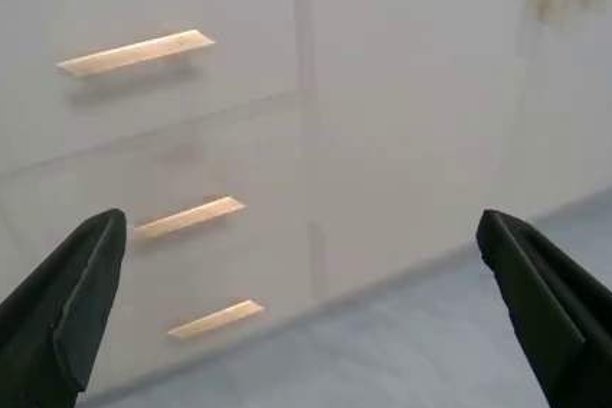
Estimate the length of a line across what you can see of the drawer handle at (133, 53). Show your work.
Real size ≈ 15.8 cm
Opposite edges: (68, 70), (205, 36)
Size in pixels = √((205 − 68)² + (70 − 36)²) = 141 px
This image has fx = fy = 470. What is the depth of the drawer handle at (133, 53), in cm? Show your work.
Distance from the camera = focal length × real size ÷ size in pixels = 470 × 15.8 ÷ 141 = 52.7 cm
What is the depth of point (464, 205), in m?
1.006
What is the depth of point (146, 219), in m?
0.685
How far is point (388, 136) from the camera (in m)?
0.787
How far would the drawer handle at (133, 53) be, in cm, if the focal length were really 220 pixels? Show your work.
Distance from the camera = focal length × real size ÷ size in pixels = 220 × 15.8 ÷ 141 = 24.7 cm
